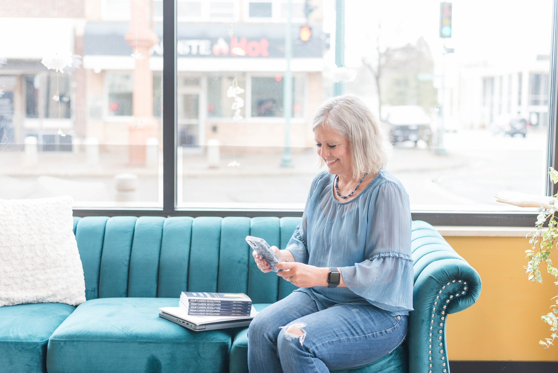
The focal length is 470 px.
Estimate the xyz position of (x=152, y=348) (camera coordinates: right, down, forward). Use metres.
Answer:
(-0.53, 0.68, 1.99)

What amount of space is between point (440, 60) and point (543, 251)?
125cm

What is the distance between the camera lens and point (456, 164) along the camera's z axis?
295 cm

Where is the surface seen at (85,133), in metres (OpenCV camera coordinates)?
(-1.22, -0.33, 2.98)

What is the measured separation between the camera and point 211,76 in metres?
2.95

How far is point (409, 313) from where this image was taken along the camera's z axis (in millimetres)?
1916

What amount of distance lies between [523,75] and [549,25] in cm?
32

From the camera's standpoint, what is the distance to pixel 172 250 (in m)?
2.57

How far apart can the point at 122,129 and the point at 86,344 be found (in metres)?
1.43

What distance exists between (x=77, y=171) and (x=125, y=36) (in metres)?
0.91

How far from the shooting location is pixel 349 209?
188 centimetres

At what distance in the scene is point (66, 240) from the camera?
96.4 inches

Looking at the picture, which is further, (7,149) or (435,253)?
(7,149)

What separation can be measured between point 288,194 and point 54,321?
1.51 metres

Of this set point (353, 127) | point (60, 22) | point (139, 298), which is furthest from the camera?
point (60, 22)

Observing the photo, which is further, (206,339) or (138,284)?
(138,284)

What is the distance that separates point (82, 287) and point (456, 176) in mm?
2256

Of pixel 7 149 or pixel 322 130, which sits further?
pixel 7 149

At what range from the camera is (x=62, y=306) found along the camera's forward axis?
233 cm

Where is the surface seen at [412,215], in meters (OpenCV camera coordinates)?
(0.81, 0.18, 2.87)

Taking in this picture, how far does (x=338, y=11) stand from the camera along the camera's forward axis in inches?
115

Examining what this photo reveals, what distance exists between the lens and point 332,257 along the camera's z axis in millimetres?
1880

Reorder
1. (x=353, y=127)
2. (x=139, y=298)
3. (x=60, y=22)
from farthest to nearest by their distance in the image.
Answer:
(x=60, y=22) → (x=139, y=298) → (x=353, y=127)
